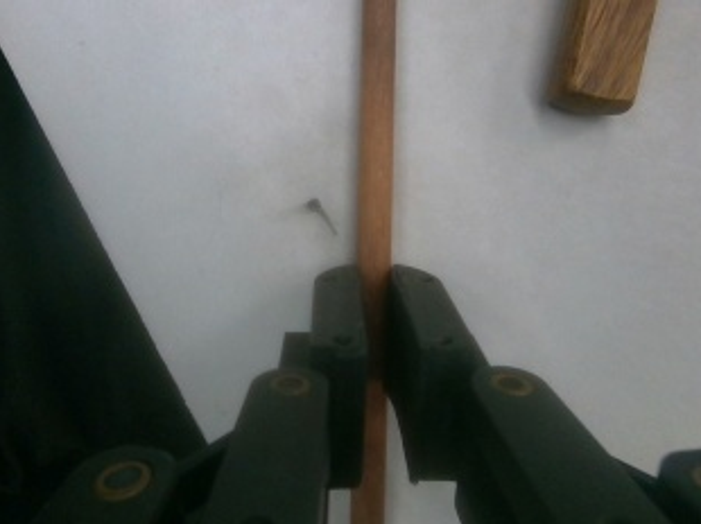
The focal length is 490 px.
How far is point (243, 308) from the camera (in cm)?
10.9
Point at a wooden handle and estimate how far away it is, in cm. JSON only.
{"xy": [595, 84], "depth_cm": 9.4}
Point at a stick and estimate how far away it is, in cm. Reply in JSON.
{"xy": [378, 66], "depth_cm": 10.1}
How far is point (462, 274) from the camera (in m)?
0.109
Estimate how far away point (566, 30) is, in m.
0.097
